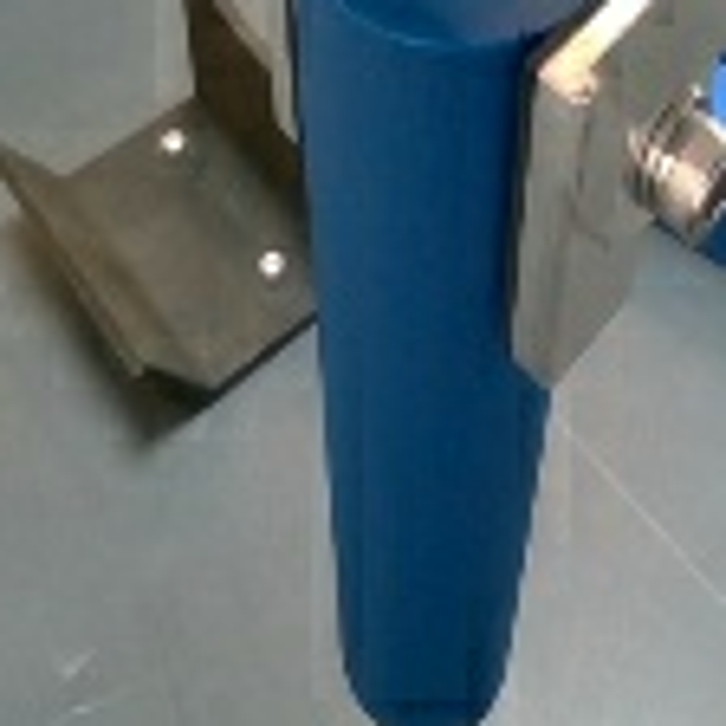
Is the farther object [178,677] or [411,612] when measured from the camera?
[178,677]

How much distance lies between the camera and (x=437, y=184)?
0.395ft

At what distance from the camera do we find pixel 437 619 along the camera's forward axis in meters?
0.185

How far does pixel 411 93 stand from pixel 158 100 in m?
0.401

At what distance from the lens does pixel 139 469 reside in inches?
15.16

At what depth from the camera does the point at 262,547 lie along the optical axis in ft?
1.207

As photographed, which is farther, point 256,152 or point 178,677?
point 256,152

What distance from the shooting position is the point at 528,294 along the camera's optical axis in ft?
0.411

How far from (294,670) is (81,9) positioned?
0.310 metres

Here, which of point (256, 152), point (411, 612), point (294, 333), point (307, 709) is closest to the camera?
point (411, 612)

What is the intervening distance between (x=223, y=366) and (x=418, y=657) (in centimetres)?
22.2

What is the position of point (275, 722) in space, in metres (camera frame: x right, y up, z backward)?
(-0.029, -0.090, -0.335)

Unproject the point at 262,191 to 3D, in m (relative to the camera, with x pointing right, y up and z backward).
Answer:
(-0.044, 0.057, -0.449)

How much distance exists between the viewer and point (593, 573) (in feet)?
1.189

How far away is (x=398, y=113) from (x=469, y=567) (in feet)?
0.257

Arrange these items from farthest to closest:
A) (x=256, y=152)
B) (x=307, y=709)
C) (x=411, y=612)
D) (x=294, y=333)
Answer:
(x=256, y=152)
(x=294, y=333)
(x=307, y=709)
(x=411, y=612)

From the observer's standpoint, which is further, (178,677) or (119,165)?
(119,165)

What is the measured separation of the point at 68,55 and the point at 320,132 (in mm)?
421

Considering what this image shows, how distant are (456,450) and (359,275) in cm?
3.0

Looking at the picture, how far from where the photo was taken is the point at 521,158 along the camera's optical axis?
0.384 ft

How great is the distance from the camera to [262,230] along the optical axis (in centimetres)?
43.9

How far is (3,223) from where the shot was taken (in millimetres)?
451

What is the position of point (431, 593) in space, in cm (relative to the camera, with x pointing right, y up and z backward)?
(1.2, -3.1, -18.0)
